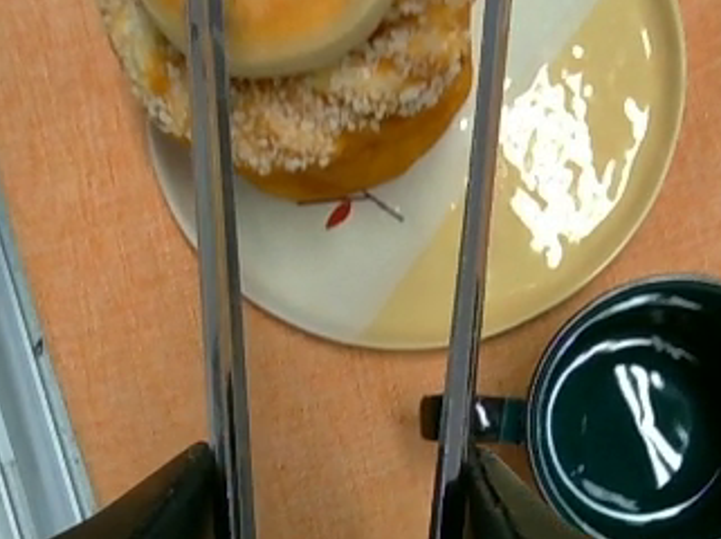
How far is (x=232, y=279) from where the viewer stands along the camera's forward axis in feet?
1.145

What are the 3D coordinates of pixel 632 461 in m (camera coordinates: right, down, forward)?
(0.101, 0.071, 0.318)

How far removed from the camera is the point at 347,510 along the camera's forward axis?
33.6 cm

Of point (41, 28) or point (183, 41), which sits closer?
point (183, 41)

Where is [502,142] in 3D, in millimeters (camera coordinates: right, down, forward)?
(55, -48, 345)

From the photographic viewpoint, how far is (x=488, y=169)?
34.0 centimetres

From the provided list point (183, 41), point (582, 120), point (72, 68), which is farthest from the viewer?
point (72, 68)

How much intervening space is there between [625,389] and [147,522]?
25.2 cm

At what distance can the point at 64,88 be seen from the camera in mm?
371

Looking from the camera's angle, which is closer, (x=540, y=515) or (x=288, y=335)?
(x=540, y=515)

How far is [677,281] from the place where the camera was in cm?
25.5

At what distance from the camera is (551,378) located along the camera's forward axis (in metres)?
0.265

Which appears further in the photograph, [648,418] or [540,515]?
[648,418]

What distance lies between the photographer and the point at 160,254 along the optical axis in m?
0.360

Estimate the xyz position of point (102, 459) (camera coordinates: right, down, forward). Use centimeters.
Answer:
(-10.2, 7.5, 34.5)

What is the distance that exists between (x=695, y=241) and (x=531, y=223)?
6.2 cm

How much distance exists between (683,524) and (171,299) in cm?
21.3

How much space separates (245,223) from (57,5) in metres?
0.124

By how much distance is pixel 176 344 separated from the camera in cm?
35.3

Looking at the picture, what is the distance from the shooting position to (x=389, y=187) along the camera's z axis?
0.348 meters

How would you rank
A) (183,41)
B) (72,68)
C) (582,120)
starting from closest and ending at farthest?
1. (183,41)
2. (582,120)
3. (72,68)

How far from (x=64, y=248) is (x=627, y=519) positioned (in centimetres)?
24.3

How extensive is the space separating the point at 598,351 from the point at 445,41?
128mm
